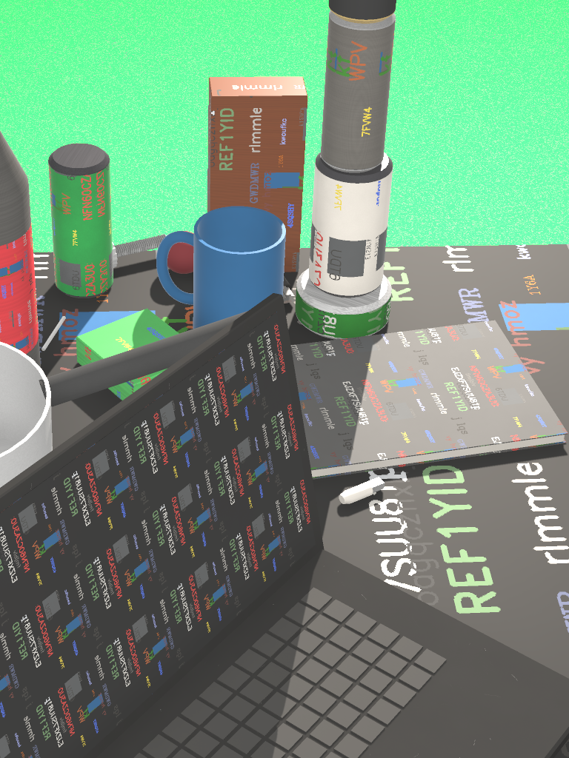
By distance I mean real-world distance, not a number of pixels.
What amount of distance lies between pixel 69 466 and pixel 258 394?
17.8 centimetres

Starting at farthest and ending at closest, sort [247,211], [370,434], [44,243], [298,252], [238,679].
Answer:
[44,243], [298,252], [247,211], [370,434], [238,679]

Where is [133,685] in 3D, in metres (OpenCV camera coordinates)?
(-0.096, 0.196, 1.006)

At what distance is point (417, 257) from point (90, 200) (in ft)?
1.079

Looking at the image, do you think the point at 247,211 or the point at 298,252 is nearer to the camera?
the point at 247,211

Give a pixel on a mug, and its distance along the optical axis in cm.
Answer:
(227, 271), 130.8 cm

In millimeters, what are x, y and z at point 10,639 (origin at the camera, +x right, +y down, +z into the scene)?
(-158, 151, 907)

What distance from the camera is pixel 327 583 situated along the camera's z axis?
3.688 ft

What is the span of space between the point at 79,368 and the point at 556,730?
43.3cm

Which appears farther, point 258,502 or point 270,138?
point 270,138

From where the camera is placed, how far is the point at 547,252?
59.78 inches

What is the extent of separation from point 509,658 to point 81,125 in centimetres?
274.2

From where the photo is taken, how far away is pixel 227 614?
1.073 meters

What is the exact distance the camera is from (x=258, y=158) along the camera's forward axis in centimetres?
139.6

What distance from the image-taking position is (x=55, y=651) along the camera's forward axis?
94.0cm

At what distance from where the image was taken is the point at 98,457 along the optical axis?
3.078ft

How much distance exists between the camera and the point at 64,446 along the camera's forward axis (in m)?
0.918

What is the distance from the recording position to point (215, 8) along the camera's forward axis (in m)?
4.185
